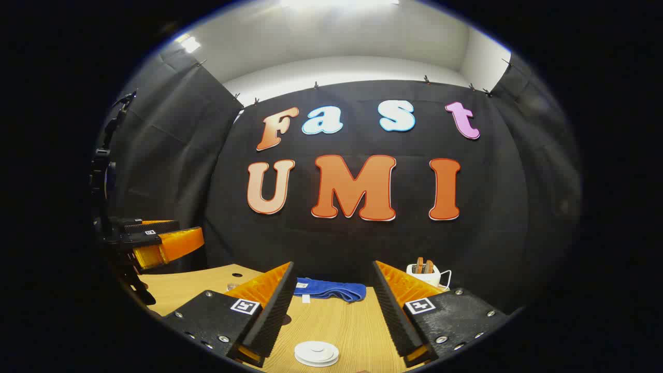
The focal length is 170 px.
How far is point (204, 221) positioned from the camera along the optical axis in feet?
2.851

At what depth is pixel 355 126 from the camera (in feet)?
2.539

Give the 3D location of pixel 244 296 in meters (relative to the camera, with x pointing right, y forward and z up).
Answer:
(-0.058, 0.072, -0.078)

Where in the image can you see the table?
(352, 326)

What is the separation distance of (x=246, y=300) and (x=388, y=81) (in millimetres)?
1257

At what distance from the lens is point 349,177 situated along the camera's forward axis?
27.62 inches

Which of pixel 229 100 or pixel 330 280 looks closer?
pixel 330 280

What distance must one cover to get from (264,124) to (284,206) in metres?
0.694

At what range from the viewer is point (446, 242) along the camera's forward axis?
53.0 cm

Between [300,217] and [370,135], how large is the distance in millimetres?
540

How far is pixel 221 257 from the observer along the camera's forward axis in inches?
30.45

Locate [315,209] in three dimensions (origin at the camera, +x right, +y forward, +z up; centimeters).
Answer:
(-8.1, 70.9, -9.2)

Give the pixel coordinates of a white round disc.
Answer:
(316, 353)

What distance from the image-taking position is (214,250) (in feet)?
2.617

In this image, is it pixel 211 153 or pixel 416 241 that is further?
pixel 211 153

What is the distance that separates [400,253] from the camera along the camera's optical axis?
59.0cm

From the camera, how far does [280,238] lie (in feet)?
2.355

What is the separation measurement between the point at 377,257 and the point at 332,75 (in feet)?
4.837

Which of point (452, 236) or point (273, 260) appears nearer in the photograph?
point (452, 236)
